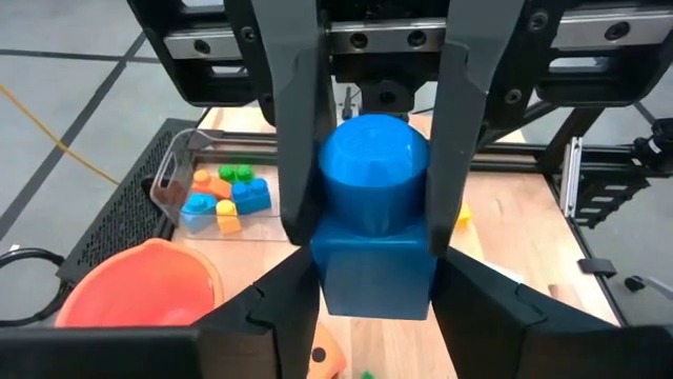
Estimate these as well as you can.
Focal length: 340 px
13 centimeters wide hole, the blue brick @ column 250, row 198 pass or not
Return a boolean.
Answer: True
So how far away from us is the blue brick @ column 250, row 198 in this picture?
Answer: 0.573 meters.
